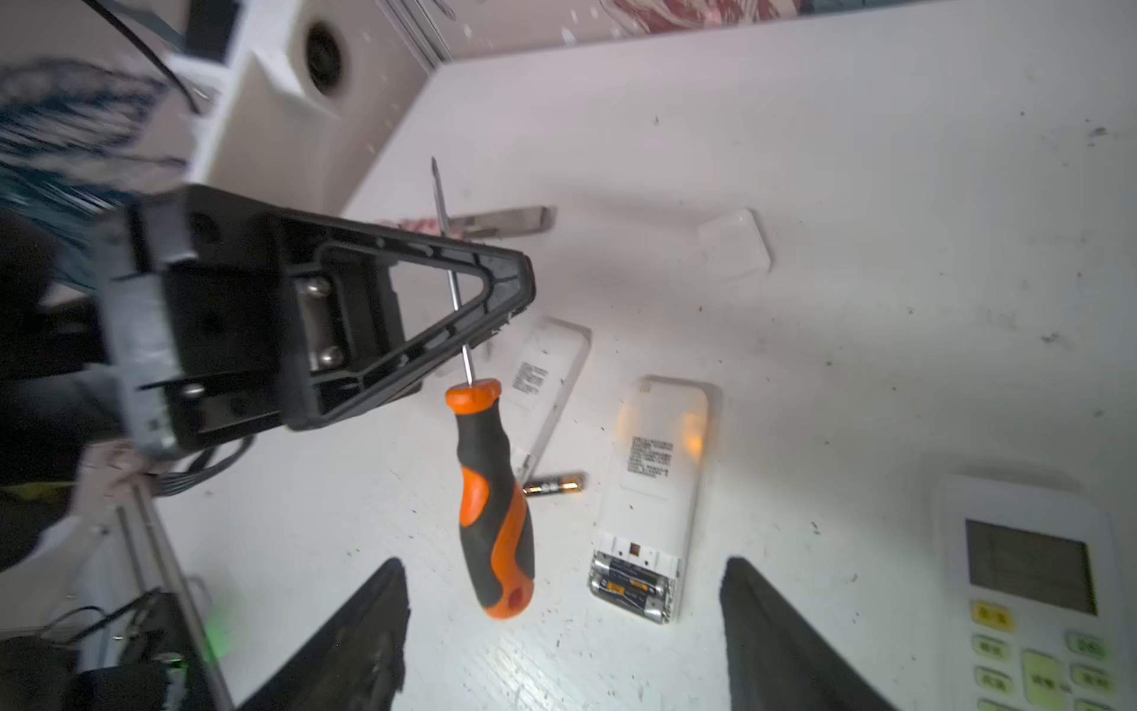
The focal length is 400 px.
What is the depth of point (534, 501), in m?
0.29
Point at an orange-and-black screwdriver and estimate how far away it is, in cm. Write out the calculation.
Position in the image: (496, 504)
Endpoints: (478, 379), (506, 618)
Size in pixels = √((506 − 478)² + (618 − 379)²) = 241 px
Real size ≈ 7.9 cm
Depth = focal length × real size / size in pixels = 400 × 7.9 / 241 = 13.1 cm
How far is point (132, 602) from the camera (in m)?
0.41
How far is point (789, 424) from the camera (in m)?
0.23
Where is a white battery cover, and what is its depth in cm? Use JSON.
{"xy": [735, 246], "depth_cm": 29.0}
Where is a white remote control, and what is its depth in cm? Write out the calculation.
Position in the image: (655, 486)
Endpoints: (607, 490), (696, 506)
Size in pixels = √((696 − 607)² + (506 − 490)²) = 90 px
Real size ≈ 5.2 cm
Depth = focal length × real size / size in pixels = 400 × 5.2 / 90 = 23.1 cm
